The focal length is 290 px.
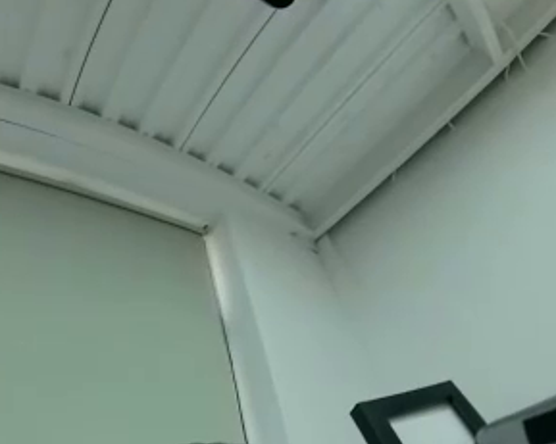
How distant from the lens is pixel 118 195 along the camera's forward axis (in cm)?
153.4

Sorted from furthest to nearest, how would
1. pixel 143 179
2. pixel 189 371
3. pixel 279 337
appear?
pixel 143 179, pixel 279 337, pixel 189 371

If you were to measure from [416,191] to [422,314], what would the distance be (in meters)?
0.875

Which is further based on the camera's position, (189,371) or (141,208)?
(141,208)

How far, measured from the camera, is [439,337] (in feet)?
5.485

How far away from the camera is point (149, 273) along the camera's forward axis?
4.405ft

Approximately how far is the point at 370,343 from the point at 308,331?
0.591m

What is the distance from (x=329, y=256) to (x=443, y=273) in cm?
87.8

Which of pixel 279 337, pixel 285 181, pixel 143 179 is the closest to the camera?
pixel 279 337

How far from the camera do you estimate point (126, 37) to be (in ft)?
4.241

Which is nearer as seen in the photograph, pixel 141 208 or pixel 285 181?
pixel 141 208

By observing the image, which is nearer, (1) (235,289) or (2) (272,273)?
(1) (235,289)

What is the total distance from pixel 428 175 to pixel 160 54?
1.888 meters

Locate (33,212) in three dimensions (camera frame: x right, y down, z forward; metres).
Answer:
(-1.140, -0.110, 1.090)

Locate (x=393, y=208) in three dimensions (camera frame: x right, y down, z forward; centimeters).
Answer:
(85.8, -11.7, 224.5)

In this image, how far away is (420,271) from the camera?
193.1 centimetres

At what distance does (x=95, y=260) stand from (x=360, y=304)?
1773mm

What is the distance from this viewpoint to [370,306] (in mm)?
2037

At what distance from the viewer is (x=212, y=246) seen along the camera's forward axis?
70.87 inches

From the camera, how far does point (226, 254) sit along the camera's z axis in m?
1.677

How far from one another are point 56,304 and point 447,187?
7.844 ft

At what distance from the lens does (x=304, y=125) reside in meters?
2.016

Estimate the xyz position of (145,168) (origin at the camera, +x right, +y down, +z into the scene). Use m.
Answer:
(-0.741, -0.339, 1.580)
